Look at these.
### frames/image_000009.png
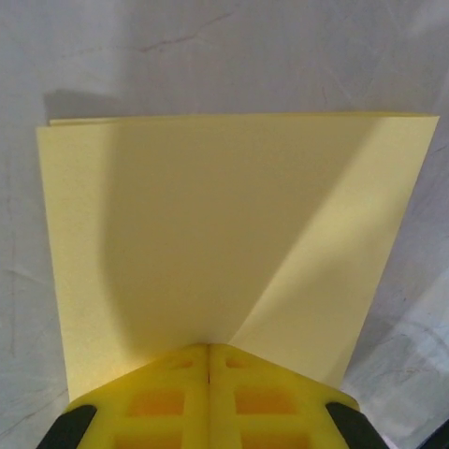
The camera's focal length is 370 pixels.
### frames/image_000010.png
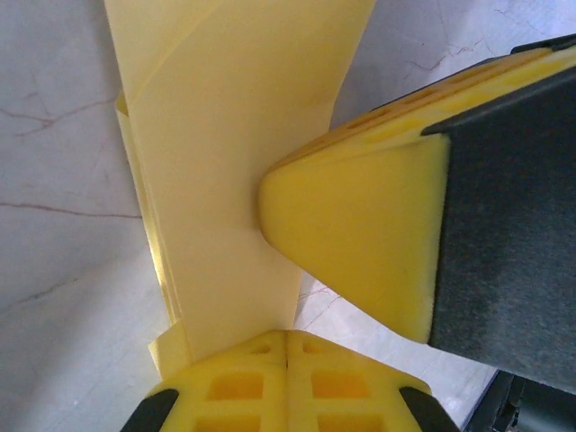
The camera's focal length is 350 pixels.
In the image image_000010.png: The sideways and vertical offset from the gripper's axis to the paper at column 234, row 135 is 1.0 centimetres left and 5.6 centimetres up.
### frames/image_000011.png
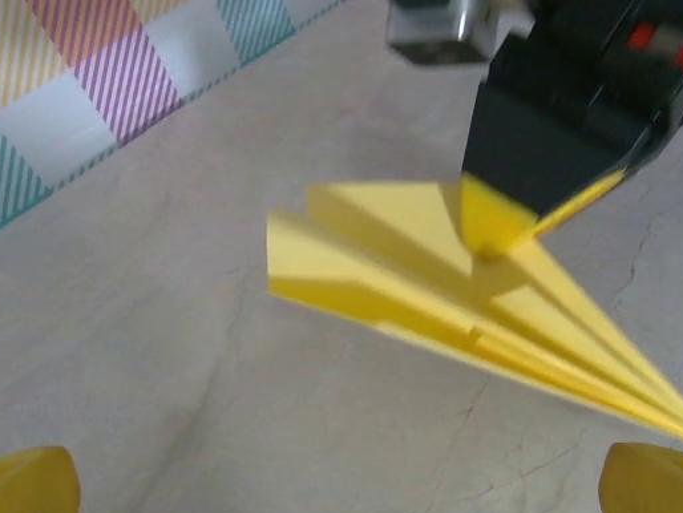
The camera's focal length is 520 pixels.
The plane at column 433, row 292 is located 13.5 centimetres from the end effector's fingertips.
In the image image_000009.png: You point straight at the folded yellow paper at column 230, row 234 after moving 0.5 centimetres right and 3.7 centimetres up.
